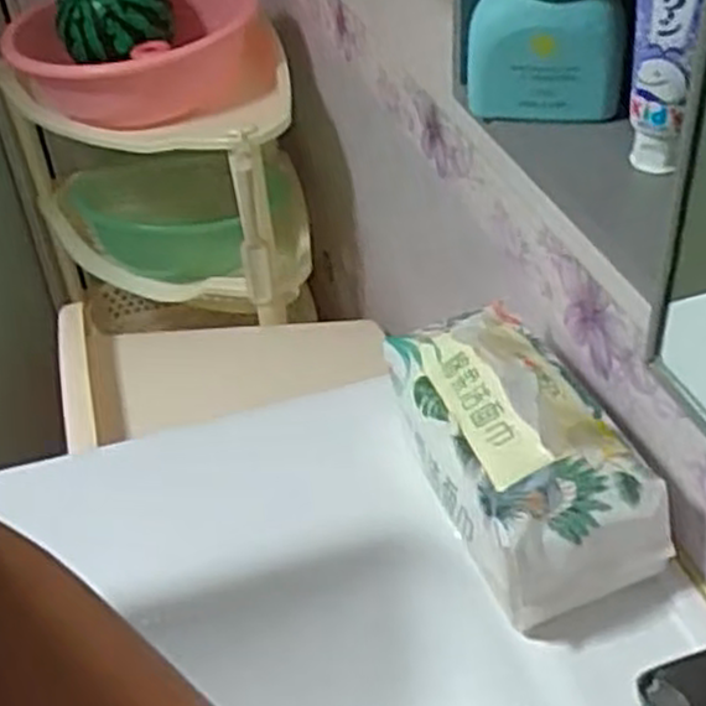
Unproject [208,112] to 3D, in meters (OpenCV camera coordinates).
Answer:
(-0.185, -0.309, 1.193)

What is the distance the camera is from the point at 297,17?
1268 millimetres

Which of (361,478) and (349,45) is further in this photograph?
(349,45)

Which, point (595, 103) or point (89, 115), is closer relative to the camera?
point (595, 103)

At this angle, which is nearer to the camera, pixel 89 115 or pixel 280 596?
pixel 280 596

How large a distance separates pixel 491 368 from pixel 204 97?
2.361ft

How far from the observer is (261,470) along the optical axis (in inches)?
27.29

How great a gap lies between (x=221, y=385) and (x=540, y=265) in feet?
1.563

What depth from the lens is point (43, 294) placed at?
1563 mm

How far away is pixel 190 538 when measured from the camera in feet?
2.265

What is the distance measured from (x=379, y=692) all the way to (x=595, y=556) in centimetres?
18.7

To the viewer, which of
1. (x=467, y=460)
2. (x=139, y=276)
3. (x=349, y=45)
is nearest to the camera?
(x=467, y=460)

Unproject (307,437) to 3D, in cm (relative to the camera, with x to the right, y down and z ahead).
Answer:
(-3.3, 6.2, 69.3)

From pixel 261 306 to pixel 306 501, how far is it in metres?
0.523

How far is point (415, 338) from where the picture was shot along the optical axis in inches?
26.16

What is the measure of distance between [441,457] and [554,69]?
261 mm

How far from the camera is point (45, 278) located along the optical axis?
5.059 feet

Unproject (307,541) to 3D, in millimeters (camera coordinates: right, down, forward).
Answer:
(-32, 133, 677)

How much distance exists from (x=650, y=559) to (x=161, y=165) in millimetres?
1087

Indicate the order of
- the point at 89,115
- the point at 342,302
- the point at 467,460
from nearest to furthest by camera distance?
the point at 467,460 → the point at 89,115 → the point at 342,302

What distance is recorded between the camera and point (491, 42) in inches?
19.69

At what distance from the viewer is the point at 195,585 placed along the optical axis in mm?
677

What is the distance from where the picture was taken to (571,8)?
478 millimetres
